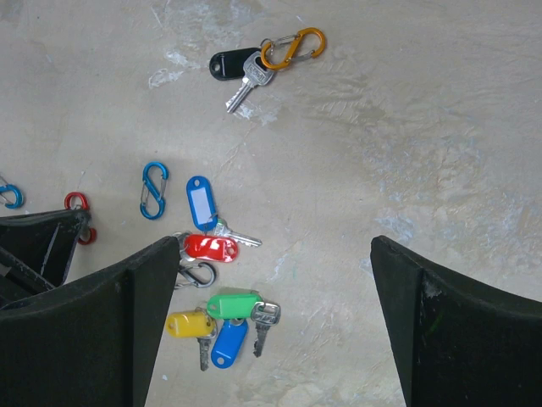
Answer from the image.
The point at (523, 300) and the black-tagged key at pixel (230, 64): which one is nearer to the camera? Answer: the point at (523, 300)
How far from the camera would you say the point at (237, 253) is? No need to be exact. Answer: 11 inches
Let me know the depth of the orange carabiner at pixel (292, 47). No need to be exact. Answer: 10 inches
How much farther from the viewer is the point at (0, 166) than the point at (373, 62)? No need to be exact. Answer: 3 inches
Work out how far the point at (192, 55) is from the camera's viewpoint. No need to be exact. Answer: 11 inches
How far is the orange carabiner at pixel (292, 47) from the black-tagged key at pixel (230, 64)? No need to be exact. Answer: 2 inches
